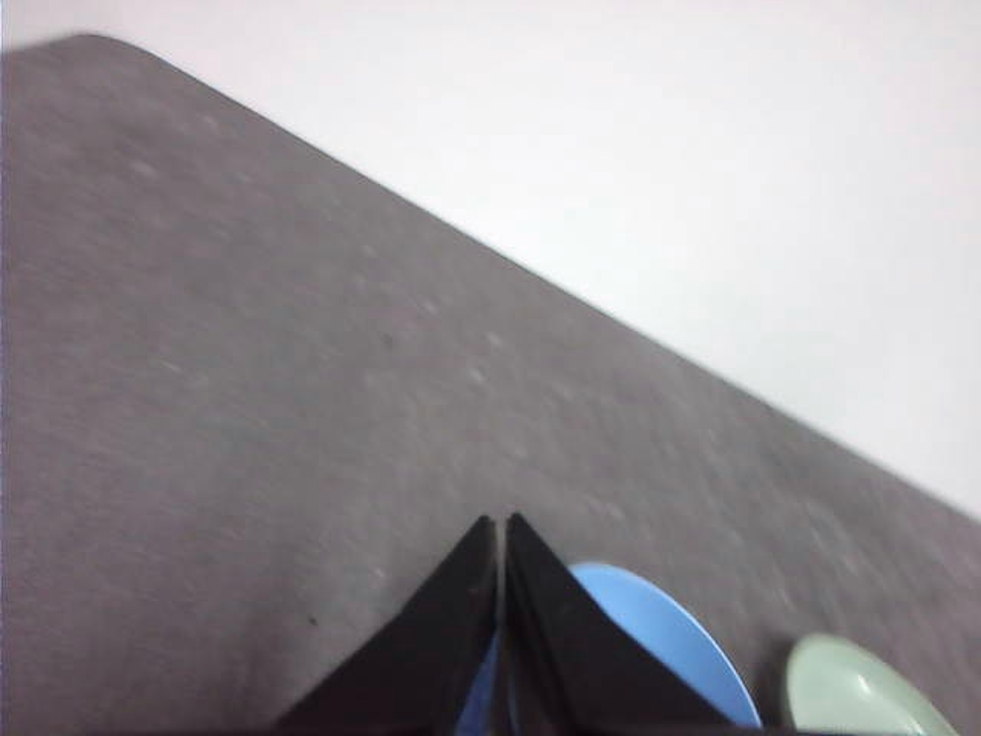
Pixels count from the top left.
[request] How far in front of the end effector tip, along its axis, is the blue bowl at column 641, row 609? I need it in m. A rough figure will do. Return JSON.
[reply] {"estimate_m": 0.20}
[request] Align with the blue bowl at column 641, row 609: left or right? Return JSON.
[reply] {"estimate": "right"}
